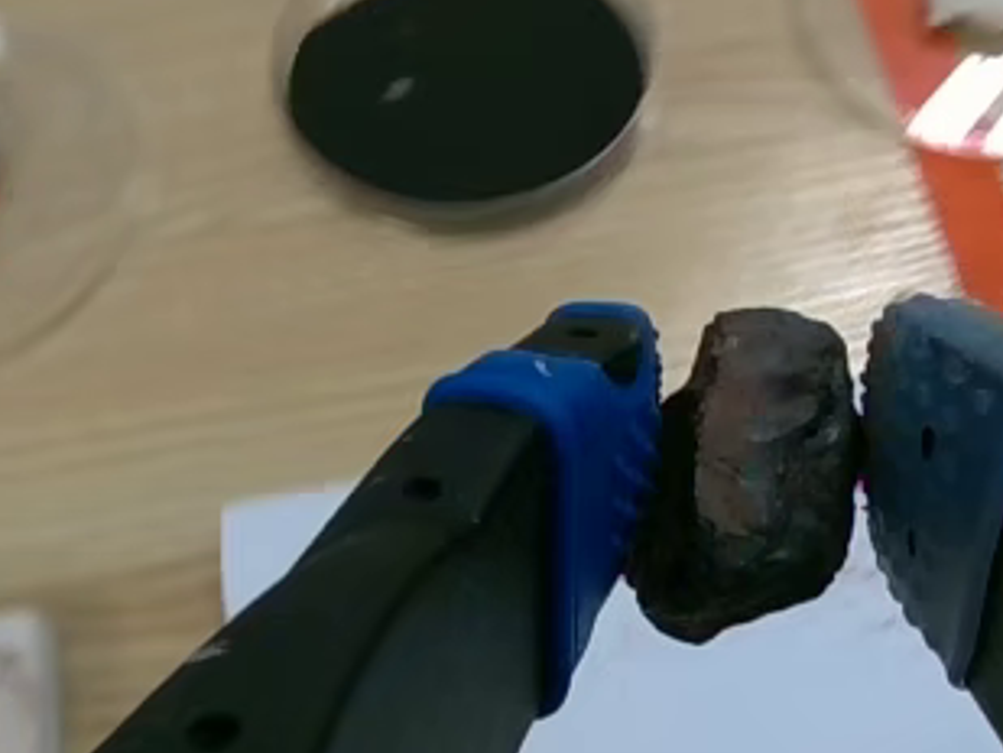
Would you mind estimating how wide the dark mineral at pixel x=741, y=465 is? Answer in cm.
2.1
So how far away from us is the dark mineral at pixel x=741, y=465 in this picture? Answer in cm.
13.5
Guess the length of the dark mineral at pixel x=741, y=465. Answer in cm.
3.6
